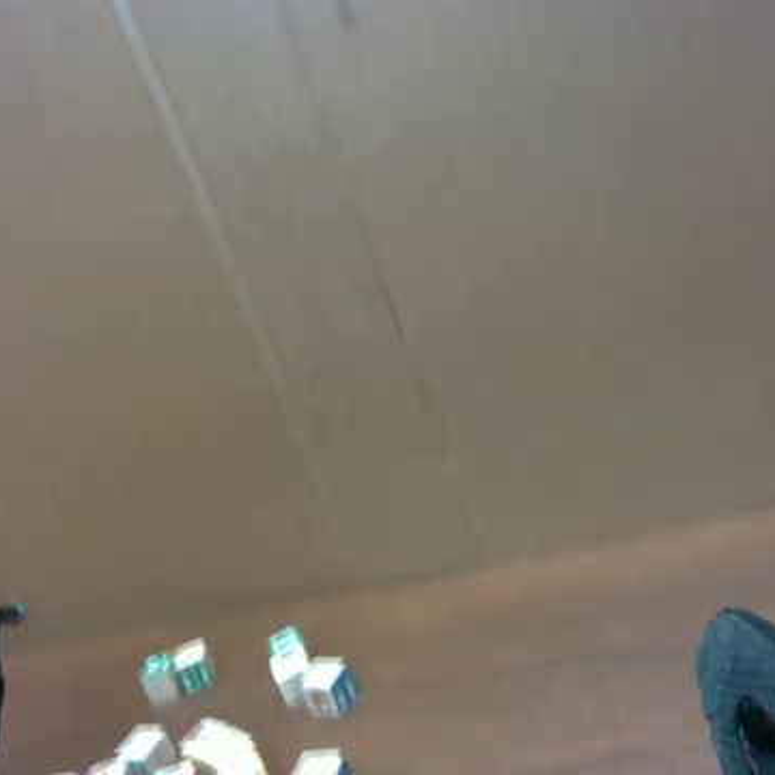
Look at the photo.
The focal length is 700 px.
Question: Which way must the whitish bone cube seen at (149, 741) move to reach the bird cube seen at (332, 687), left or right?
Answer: Right

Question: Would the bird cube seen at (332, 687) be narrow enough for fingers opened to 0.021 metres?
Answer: No

